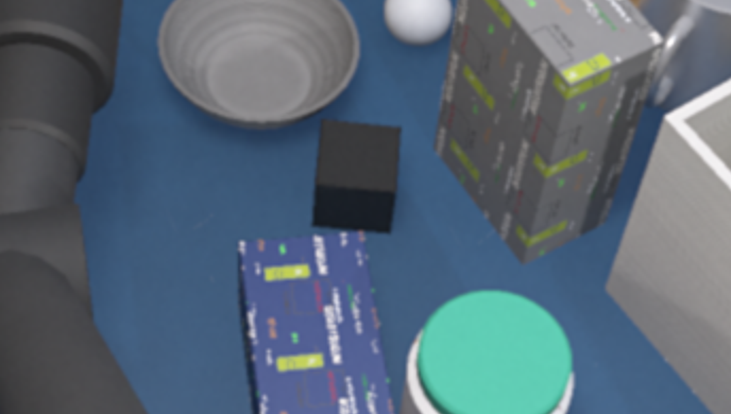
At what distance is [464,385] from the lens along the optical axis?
838mm

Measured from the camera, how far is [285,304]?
2.939 feet

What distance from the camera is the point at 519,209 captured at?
97.0 centimetres

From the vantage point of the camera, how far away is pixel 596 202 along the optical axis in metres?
0.988

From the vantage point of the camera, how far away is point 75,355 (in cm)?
63.8

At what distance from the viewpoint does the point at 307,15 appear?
42.14 inches

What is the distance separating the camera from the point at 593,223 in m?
1.011

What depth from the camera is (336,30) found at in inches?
41.61

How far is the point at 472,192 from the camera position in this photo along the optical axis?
1018 millimetres
